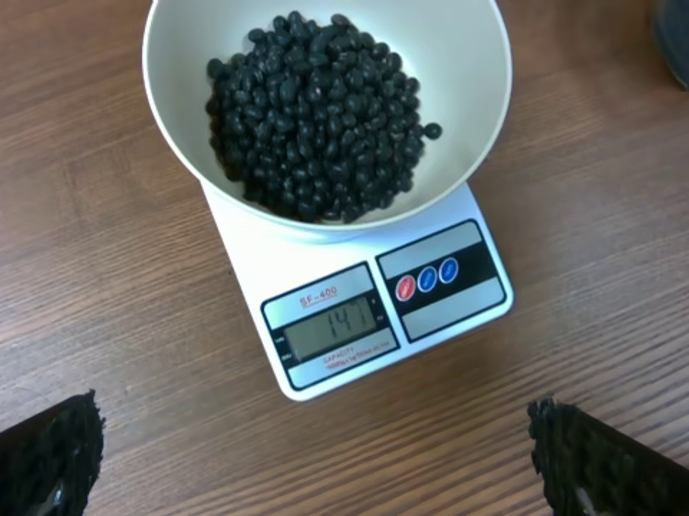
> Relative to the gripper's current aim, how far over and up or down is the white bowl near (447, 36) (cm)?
right by 6.4 cm and up by 7.0 cm
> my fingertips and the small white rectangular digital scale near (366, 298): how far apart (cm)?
18.1 cm
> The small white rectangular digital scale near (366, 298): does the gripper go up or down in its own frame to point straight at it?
down
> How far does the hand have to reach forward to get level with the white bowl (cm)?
20.8 cm
